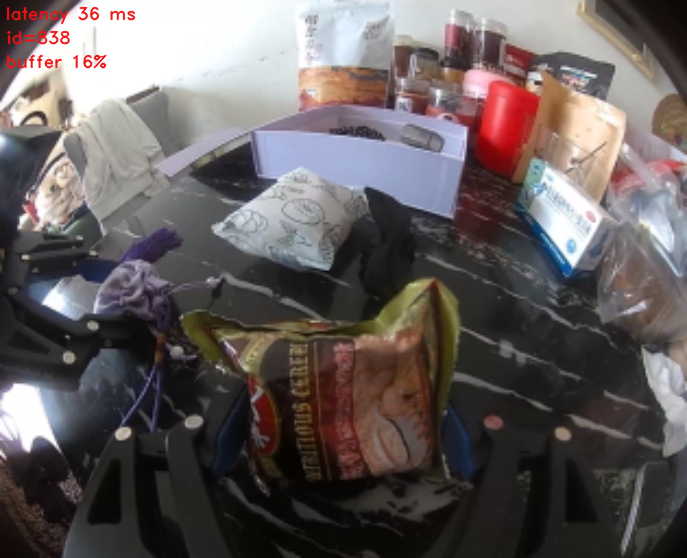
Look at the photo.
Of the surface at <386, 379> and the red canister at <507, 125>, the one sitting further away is the red canister at <507, 125>.
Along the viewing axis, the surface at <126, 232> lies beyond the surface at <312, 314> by 6.8 centimetres.
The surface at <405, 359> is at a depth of 8.3 centimetres.
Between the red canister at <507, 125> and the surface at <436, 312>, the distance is 37.0 centimetres.
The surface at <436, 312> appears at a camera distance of 9.0 centimetres.
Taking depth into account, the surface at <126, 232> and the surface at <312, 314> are 25.4 centimetres apart.
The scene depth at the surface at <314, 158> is 23.9 centimetres.
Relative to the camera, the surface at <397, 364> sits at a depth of 8.3 centimetres.
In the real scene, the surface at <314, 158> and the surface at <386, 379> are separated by 23.2 centimetres, point to point.
